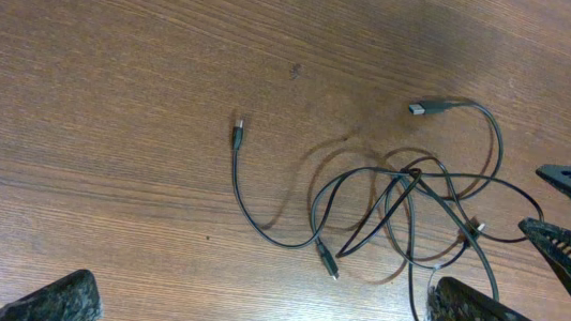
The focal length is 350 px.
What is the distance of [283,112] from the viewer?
13.33 inches

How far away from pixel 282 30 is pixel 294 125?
0.091 metres

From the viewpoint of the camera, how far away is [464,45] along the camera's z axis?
1.299ft

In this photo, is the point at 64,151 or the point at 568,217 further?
the point at 568,217

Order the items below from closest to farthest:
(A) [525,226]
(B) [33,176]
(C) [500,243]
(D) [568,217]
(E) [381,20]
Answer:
(B) [33,176] → (A) [525,226] → (E) [381,20] → (C) [500,243] → (D) [568,217]

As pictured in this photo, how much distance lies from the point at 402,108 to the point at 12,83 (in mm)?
360

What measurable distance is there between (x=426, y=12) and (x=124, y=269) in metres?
0.398

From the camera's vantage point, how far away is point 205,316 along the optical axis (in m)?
0.328

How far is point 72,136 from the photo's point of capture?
0.285m

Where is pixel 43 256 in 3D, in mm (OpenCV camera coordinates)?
(-205, 81, 283)

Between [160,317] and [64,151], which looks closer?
[64,151]

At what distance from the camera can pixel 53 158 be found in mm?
282

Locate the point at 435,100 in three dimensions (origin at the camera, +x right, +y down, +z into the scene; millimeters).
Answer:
(164, -66, 389)

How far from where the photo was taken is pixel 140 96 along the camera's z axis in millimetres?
299

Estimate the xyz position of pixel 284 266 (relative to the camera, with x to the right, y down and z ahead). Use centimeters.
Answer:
(-0.1, 10.8, 34.9)

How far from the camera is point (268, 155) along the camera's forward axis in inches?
13.26

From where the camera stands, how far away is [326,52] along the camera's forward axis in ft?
1.140

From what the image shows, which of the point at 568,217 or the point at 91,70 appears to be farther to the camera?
the point at 568,217

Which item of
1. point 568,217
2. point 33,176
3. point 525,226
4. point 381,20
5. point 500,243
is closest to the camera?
point 33,176

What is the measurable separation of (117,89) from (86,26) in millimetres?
56

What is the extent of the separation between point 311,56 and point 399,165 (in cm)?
15.0

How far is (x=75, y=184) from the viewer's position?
0.944ft

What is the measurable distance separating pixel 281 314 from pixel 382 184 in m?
0.172
